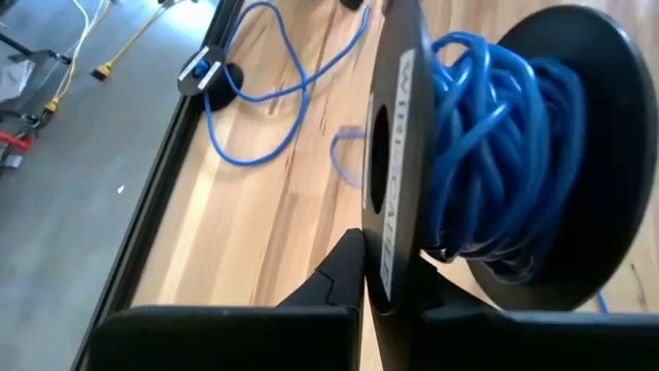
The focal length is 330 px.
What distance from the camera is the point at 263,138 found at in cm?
34.6

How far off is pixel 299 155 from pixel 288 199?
0.04m

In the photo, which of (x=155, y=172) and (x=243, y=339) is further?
(x=155, y=172)

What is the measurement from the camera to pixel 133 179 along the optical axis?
5.920 feet

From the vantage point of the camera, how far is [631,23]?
24.5 cm

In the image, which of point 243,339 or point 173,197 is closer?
point 243,339

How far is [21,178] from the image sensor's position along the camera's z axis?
90.29 inches

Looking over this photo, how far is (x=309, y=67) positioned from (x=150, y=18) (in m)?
2.78

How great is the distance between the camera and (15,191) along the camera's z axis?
7.396 feet

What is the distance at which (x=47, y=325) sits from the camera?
161.0 cm

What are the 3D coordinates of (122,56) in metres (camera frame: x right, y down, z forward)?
(-1.549, -0.977, 2.428)

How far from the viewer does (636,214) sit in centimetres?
6.9

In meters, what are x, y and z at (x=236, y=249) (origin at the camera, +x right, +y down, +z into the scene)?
(-0.088, 0.056, 0.306)

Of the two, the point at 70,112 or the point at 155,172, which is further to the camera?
the point at 70,112

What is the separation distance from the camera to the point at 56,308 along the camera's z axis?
1634mm

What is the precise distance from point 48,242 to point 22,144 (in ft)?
3.56

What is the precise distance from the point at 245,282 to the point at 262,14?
1.101 feet

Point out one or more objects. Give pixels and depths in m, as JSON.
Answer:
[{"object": "black spool", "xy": [410, 149], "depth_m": 0.062}]
